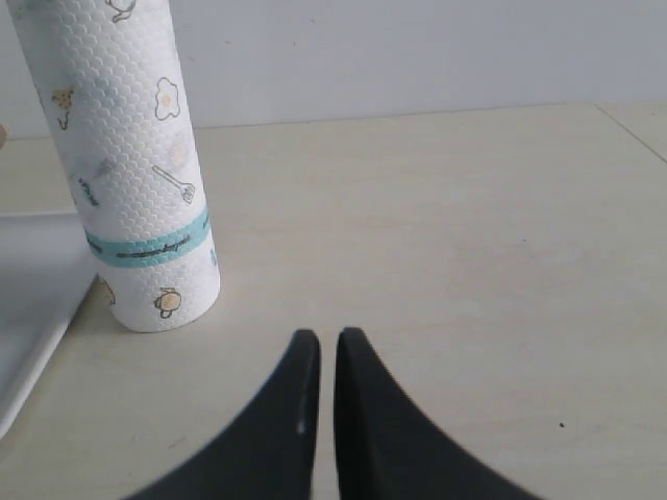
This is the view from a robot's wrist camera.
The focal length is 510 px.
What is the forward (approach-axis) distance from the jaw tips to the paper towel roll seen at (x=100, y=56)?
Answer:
About 18.4 cm.
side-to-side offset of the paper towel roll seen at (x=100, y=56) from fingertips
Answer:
Left 11.8 cm.
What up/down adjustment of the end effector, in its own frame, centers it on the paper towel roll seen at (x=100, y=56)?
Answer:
Up 6.1 cm.
